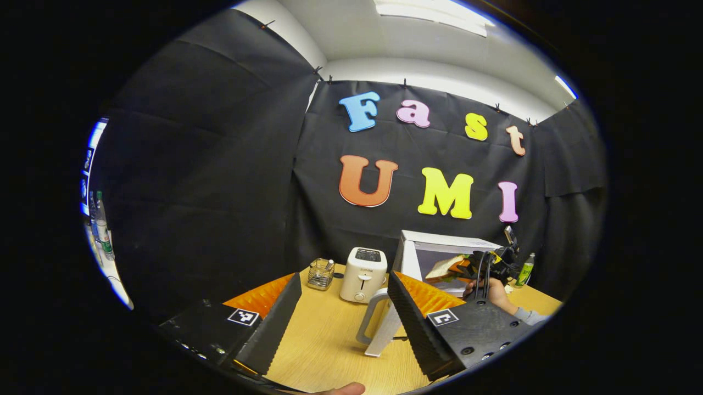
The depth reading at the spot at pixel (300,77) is 0.828 m.
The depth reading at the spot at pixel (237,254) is 0.652 m.
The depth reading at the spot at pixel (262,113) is 0.687 m.
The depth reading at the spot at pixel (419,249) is 0.501 m.
